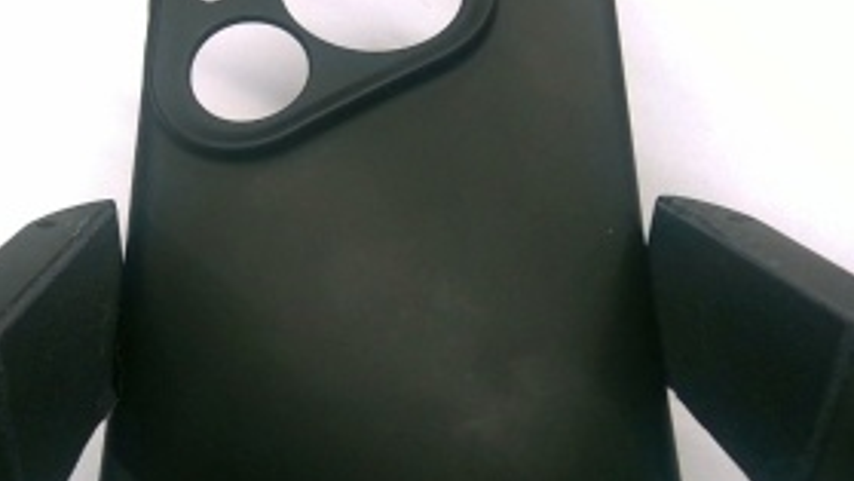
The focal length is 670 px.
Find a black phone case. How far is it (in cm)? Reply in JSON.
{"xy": [393, 442], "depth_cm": 9.0}
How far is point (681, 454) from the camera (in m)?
0.128
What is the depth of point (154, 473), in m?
0.092
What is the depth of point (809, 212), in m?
0.145
